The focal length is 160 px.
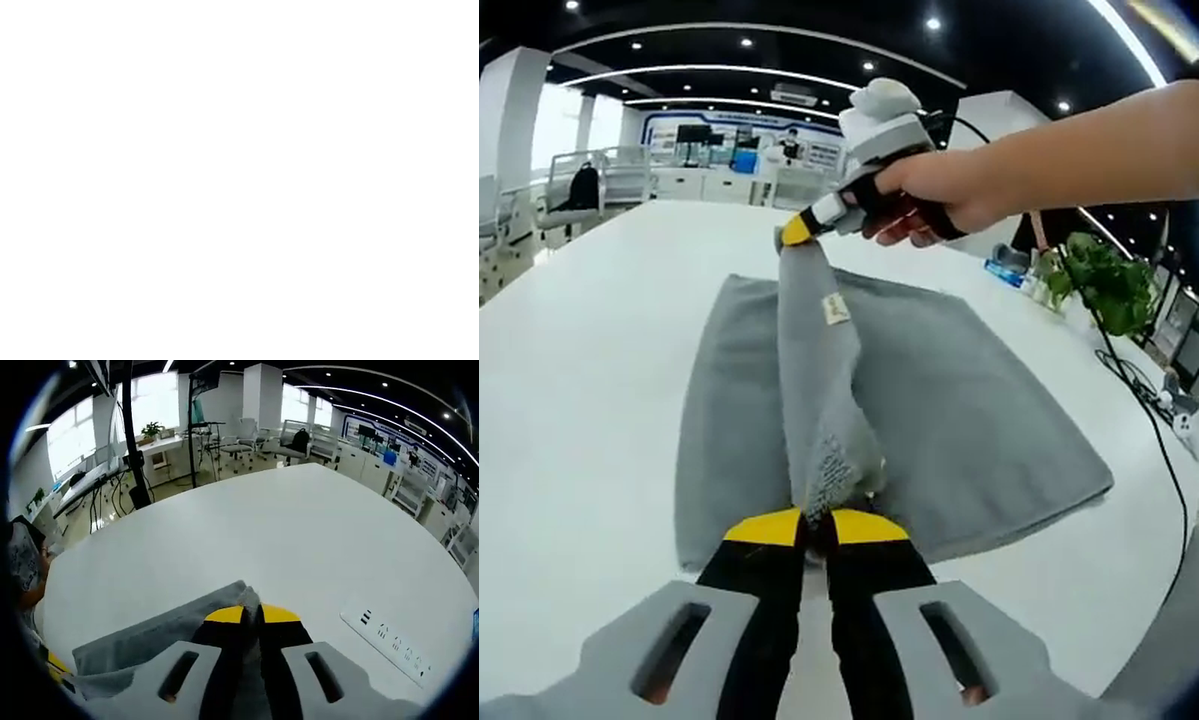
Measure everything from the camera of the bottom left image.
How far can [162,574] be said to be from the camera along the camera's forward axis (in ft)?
0.693

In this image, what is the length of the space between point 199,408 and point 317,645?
1652mm

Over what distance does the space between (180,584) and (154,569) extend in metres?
0.059

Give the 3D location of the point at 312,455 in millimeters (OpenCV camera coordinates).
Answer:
(1017, -1238, 2112)

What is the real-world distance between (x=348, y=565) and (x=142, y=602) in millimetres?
331

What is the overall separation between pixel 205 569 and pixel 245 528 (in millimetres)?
111

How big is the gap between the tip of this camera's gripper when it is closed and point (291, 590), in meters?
0.090

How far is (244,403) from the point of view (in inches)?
121.90

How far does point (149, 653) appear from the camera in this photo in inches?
4.70

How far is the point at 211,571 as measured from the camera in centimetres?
22.2

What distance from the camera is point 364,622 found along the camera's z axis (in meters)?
0.151

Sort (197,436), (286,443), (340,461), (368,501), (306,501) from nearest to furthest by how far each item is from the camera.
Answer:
1. (306,501)
2. (368,501)
3. (197,436)
4. (340,461)
5. (286,443)

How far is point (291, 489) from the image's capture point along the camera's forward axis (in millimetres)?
433

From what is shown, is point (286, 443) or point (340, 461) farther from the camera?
point (286, 443)

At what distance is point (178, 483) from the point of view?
237.2 cm

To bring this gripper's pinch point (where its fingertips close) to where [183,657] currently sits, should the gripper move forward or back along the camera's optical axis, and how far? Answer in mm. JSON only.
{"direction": "back", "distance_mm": 79}

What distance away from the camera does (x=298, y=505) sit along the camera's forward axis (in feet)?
1.197

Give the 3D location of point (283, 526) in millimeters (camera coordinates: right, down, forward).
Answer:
(69, -15, 303)

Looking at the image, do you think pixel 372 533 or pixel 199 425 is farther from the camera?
pixel 199 425

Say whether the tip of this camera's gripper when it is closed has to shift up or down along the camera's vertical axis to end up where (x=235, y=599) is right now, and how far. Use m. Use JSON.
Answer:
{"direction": "down", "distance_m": 0.027}

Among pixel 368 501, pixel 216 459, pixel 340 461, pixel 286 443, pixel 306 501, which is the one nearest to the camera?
pixel 306 501

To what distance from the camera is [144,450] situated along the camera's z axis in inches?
49.52

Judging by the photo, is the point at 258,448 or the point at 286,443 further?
the point at 258,448

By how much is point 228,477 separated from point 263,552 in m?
2.332

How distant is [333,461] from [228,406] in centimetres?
338.6

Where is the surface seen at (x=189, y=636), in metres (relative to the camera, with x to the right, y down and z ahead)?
(-0.067, 0.118, 0.147)

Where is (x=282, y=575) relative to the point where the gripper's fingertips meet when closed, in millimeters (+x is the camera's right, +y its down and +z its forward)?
(39, 3, 93)
